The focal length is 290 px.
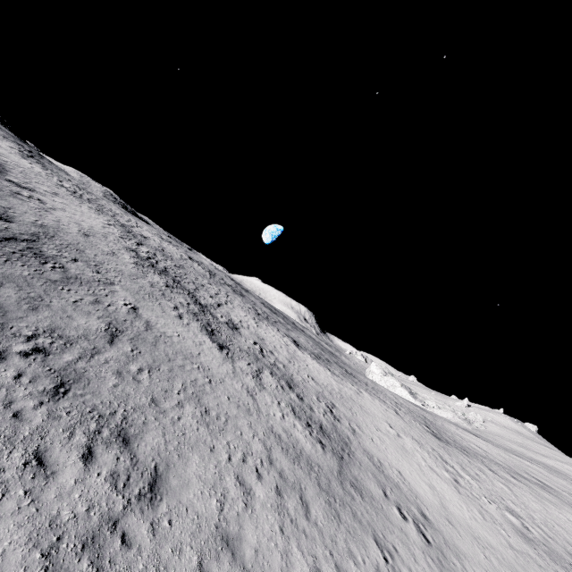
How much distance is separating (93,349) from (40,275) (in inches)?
226

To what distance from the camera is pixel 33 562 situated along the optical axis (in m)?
5.17

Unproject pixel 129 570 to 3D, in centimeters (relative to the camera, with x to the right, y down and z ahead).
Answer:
(-324, 587, 590)

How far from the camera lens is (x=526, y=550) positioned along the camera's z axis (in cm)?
1692

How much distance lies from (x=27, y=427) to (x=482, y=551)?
20495 millimetres

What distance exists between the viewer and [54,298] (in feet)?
42.1

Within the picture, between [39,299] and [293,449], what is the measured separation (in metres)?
13.0

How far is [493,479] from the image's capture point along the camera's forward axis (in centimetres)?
2598

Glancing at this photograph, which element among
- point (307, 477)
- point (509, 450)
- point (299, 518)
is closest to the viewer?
point (299, 518)

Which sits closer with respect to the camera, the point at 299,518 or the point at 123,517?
the point at 123,517

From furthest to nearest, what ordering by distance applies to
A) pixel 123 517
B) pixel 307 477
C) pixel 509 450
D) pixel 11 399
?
1. pixel 509 450
2. pixel 307 477
3. pixel 11 399
4. pixel 123 517

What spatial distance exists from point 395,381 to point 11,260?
70.1m

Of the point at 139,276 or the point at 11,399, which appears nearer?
the point at 11,399

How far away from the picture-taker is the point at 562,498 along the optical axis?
97.5ft

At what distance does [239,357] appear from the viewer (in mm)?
20281

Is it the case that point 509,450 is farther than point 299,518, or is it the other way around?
point 509,450

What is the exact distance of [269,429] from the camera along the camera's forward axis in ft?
45.6

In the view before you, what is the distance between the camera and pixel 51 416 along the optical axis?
777 centimetres

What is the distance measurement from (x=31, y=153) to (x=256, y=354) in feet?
234

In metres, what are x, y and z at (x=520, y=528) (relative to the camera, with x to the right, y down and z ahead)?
(15.69, 16.23, 19.12)

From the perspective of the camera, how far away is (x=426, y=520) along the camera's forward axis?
1441 centimetres

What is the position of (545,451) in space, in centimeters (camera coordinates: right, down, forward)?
(5577, 3561, 6144)

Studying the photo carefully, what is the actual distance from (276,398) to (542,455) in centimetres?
7114
